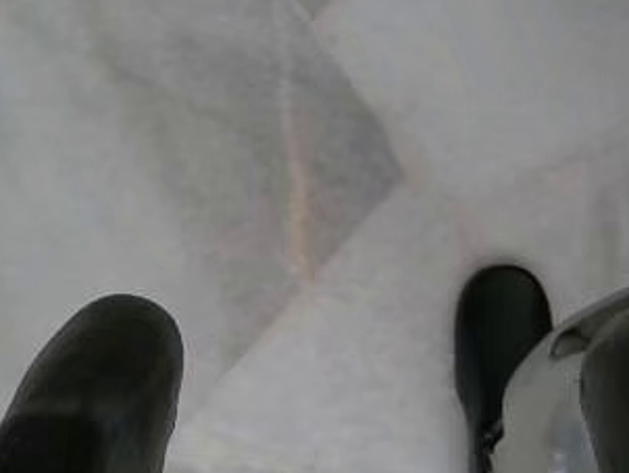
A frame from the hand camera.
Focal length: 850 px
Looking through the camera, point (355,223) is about 639 mm away.
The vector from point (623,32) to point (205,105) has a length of 309 mm.
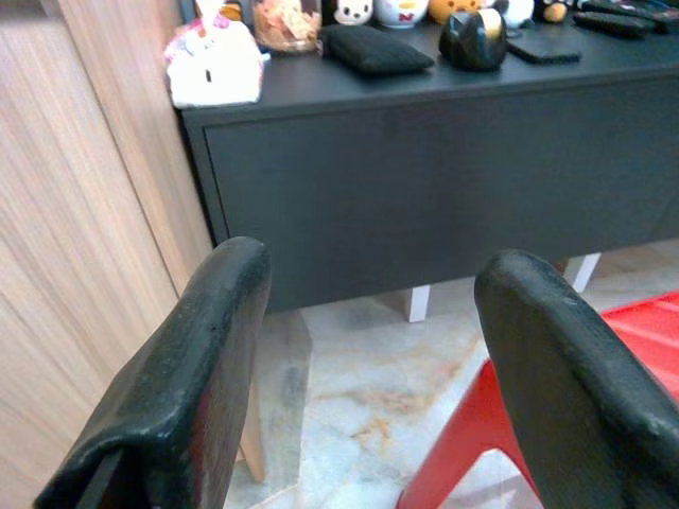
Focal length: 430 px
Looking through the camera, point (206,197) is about 549 mm away.
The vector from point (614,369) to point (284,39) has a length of 688 mm.
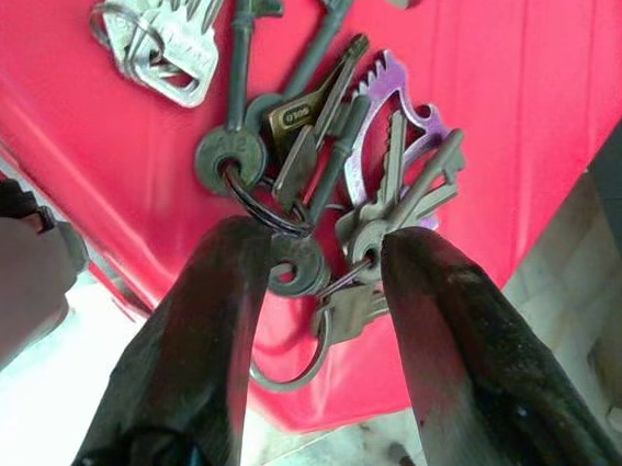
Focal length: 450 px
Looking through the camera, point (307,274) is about 124 mm away.
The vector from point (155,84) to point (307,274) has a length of 62 mm.
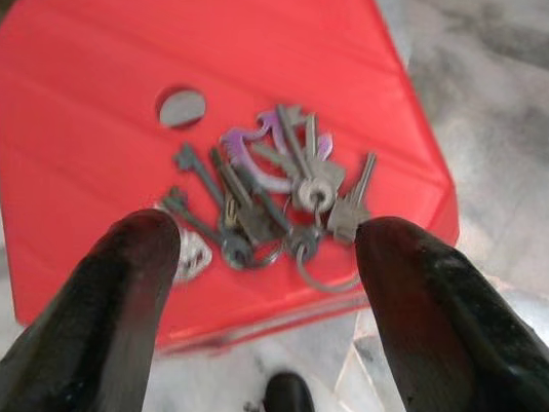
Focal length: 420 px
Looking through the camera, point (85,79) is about 272 mm away.
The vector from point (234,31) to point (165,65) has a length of 49 mm.
